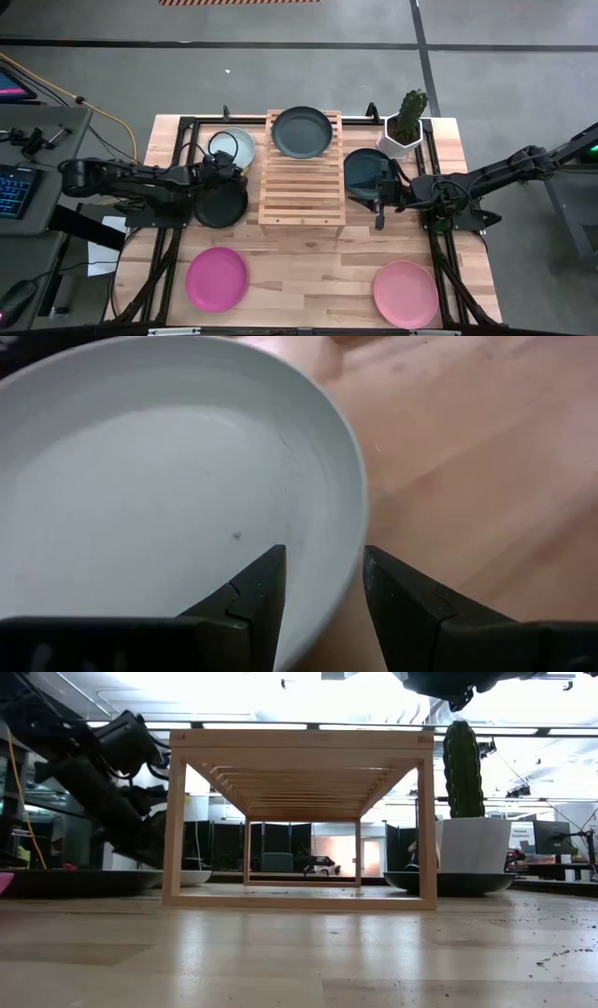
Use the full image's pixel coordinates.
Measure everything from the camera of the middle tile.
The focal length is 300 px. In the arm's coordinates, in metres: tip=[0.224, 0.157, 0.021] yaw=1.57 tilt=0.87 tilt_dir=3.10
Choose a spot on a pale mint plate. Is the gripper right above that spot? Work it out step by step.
Pale mint plate: pixel (168, 484)
Where the gripper would land: (321, 581)
Gap right in the picture ~ -0.078 m
Gap up in the picture ~ 0.051 m
Picture right, in the arm's axes = (cos(yaw), sin(yaw)) = (cos(1.57), sin(1.57)) = (0.001, 1.000)
Picture up, in the arm's axes = (-sin(yaw), cos(yaw)) = (-1.000, 0.001)
Move = gap right * picture right + gap up * picture up = -0.078 * (0.001, 1.000) + 0.051 * (-1.000, 0.001) = (-0.051, -0.078) m
Target = tip + move = (0.224, 0.157) + (-0.051, -0.078) = (0.173, 0.079) m
Length of the move = sqrt((-0.051)**2 + (-0.078)**2) = 0.093 m
Lined up (within 0.02 m)? 0.093 >= 0.02, so no
